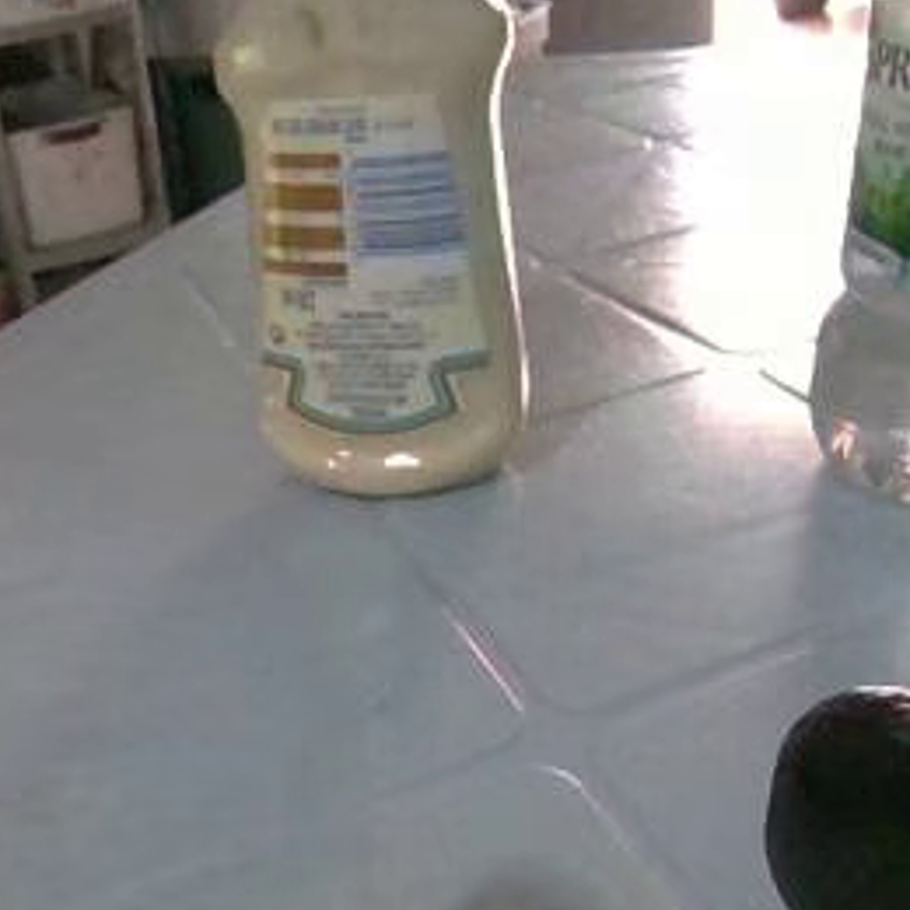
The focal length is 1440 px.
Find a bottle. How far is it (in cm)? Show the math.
Pixel: (365, 50)
Opposite edges: (250, 173), (498, 162)
Apparent size = sqrt((498 - 250)^2 + (173 - 162)^2) = 248 px
Physical size ≈ 5.0 cm
Depth = focal length * physical size / apparent size = 1440 * 5.0 / 248 = 29.0 cm
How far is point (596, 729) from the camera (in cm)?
24.0
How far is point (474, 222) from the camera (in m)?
0.291
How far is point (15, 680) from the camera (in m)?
0.278
